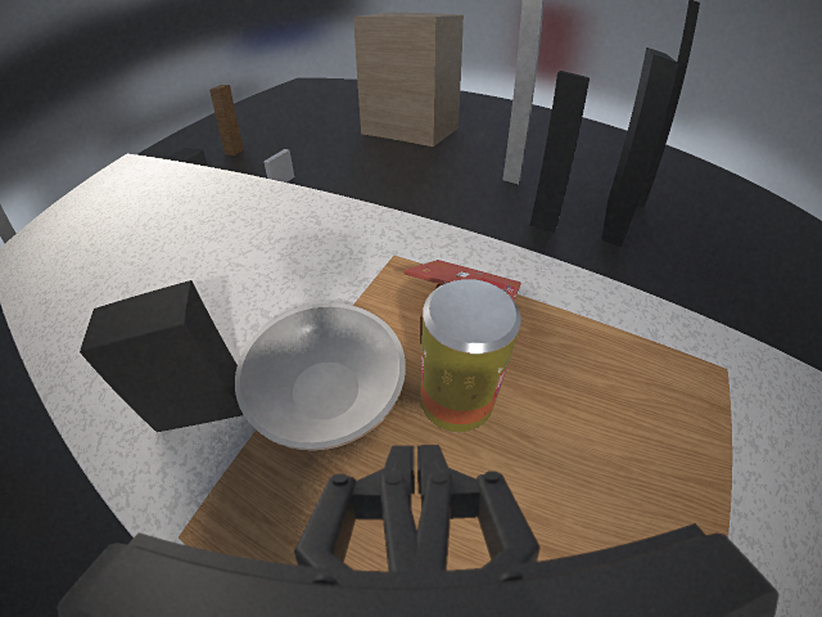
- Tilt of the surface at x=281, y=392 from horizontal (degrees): 29
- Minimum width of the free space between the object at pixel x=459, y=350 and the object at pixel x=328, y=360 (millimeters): 13
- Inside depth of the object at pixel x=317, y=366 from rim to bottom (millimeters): 37
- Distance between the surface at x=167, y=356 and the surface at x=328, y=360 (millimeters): 157
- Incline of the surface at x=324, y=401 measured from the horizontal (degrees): 0
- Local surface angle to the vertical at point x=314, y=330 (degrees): 48
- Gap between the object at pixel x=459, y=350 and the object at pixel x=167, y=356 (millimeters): 164
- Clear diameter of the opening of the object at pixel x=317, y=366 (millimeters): 140
